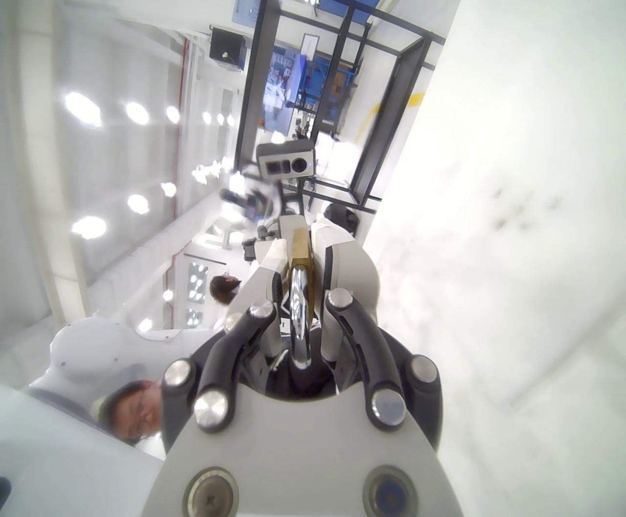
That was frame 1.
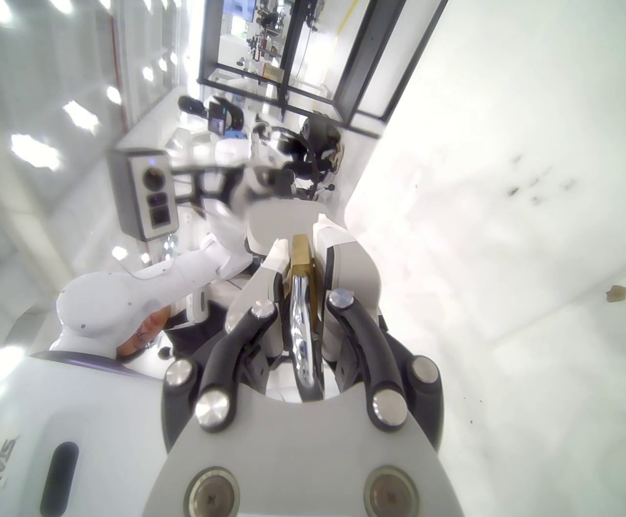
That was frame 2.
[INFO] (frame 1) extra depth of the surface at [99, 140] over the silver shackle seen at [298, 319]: 3.08 metres
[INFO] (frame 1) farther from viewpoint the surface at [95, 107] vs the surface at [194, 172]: the surface at [194, 172]
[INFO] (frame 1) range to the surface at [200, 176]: 5.14 metres
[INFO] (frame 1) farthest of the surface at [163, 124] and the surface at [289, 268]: the surface at [163, 124]
